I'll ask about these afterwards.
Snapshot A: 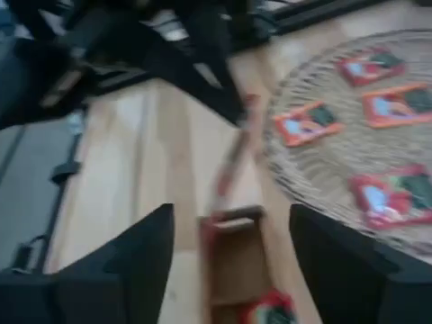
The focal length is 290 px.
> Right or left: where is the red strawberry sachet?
right
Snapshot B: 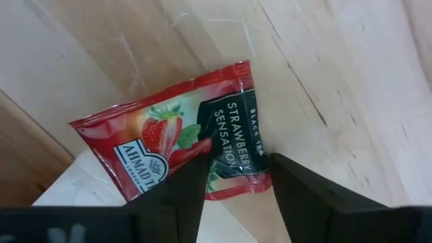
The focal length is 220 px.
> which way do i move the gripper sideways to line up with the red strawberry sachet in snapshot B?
left
